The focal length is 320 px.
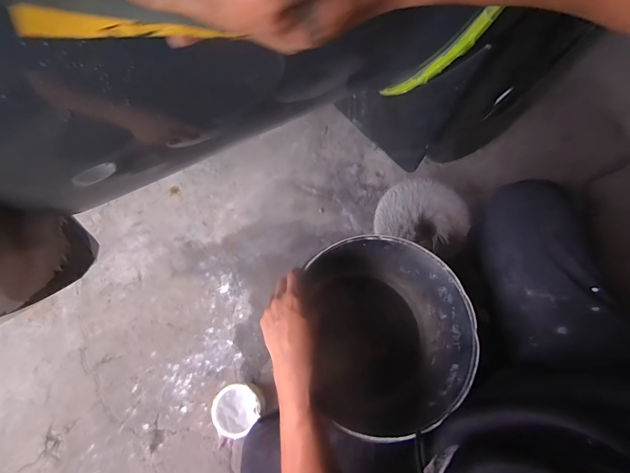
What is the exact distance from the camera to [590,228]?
3.066 ft

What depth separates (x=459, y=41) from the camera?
1.258 ft

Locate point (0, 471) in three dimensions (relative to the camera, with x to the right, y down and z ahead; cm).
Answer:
(-70.4, 52.6, 71.3)

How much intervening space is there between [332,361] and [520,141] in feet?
2.943

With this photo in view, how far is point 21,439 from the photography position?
0.726m

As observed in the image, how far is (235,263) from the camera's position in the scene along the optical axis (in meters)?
0.894

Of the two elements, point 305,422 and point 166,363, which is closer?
point 305,422

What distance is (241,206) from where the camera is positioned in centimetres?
94.7

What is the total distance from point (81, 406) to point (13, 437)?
14.9 cm

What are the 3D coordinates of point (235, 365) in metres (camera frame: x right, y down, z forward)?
(-0.199, 0.325, 0.800)

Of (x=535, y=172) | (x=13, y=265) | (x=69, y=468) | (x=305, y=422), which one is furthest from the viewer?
(x=535, y=172)

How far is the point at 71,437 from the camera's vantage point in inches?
29.00

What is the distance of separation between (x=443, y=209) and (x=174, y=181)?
77.0 cm

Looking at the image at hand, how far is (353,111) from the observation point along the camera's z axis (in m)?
0.666

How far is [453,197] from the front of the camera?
2.474 feet

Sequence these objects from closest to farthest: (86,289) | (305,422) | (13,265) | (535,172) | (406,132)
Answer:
1. (13,265)
2. (305,422)
3. (406,132)
4. (86,289)
5. (535,172)

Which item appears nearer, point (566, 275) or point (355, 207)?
point (566, 275)

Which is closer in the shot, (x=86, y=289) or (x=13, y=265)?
(x=13, y=265)

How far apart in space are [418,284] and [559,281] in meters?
0.225

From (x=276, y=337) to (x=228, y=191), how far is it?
61.9 cm

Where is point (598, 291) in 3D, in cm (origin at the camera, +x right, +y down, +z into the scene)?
(42.5, 8.3, 47.8)

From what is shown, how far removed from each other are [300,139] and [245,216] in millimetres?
306

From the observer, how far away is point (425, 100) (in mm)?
523
